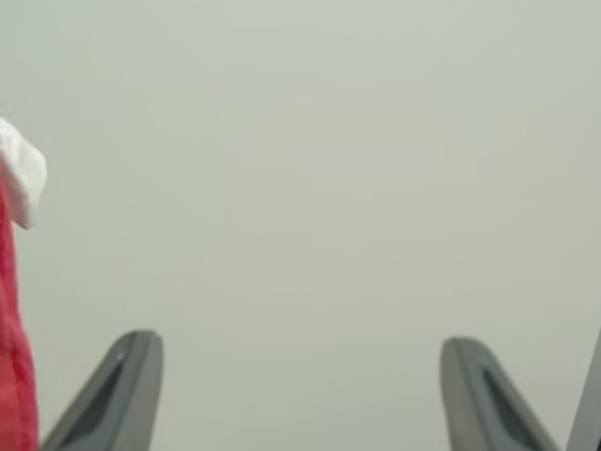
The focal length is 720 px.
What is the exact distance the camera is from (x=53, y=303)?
0.765m

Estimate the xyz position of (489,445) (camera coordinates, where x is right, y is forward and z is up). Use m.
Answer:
(0.022, 0.080, -0.026)

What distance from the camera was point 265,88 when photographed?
68.5 cm

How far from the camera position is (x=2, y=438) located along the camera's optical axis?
13.1 cm

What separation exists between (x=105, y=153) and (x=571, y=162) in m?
0.442

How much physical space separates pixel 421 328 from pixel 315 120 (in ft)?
0.738

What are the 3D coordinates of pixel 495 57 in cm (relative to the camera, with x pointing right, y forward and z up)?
(16.9, 64.4, 14.5)

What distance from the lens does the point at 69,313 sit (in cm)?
76.3

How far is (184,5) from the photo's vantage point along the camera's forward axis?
685 millimetres

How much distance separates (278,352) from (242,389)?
0.059 meters

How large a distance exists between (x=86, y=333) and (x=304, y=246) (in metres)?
0.261

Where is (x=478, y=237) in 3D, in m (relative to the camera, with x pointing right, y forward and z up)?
(0.166, 0.673, -0.012)

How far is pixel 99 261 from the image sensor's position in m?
0.746

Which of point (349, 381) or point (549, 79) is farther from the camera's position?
point (349, 381)

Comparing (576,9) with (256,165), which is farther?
(256,165)

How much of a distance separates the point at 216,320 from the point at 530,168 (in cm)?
34.1

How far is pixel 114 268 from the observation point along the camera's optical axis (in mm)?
744

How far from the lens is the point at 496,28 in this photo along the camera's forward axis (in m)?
0.640

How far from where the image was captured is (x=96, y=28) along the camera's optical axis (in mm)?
704

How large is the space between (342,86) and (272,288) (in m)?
0.206
